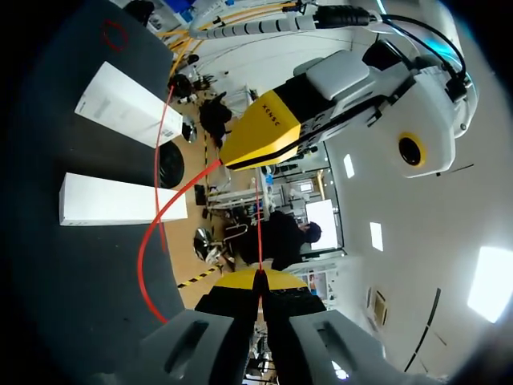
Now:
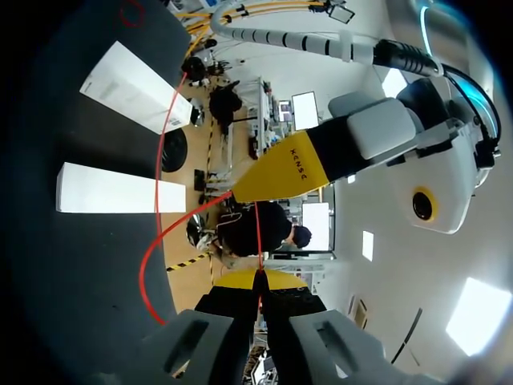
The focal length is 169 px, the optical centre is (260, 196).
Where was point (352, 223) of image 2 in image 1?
[357, 217]
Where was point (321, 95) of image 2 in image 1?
hidden
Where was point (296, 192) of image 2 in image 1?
[272, 138]
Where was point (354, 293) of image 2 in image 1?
[370, 285]
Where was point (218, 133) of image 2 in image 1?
[212, 146]
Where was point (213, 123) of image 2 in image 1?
[206, 138]
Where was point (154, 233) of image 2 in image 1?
[159, 244]
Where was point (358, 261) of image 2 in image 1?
[369, 253]
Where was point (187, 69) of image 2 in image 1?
[173, 87]
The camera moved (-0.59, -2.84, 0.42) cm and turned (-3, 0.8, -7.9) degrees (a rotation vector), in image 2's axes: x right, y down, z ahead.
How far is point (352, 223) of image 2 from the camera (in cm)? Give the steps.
In image 1: (357, 217)
Lens distortion: too large to triangulate
Estimated depth ≈ 413.9 cm
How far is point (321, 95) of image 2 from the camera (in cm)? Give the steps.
In image 1: hidden, so can't triangulate
Estimated depth ≈ 309.9 cm
